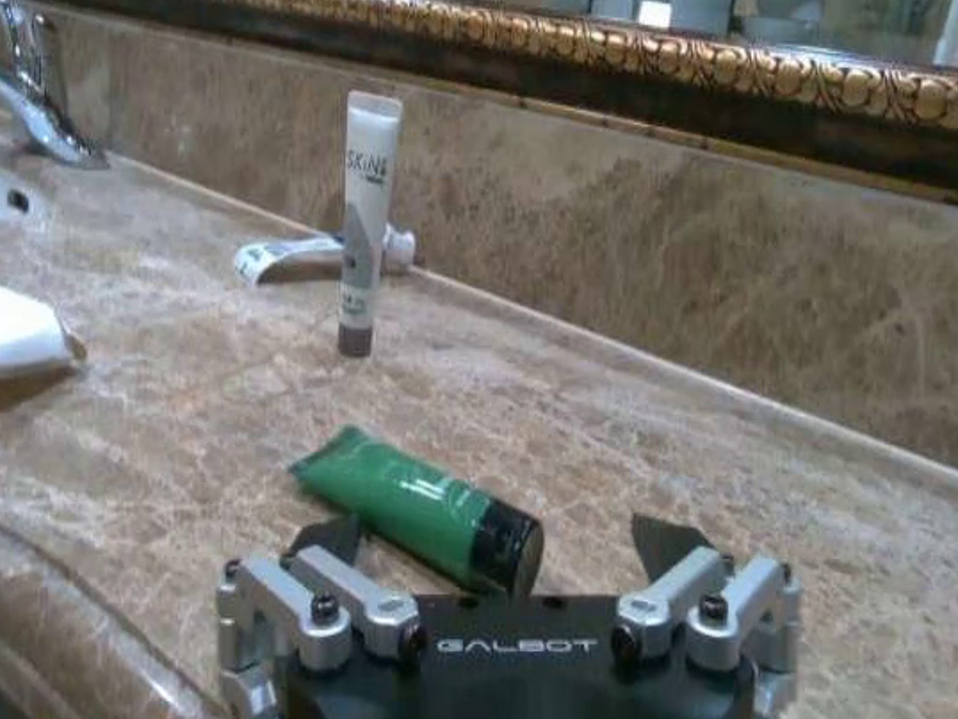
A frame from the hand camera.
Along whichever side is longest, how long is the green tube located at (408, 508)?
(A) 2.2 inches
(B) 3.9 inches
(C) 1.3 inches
(B)
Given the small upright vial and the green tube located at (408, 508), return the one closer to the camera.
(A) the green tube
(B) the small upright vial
(A)
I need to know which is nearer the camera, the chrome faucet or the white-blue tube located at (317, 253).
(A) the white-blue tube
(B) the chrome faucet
(A)
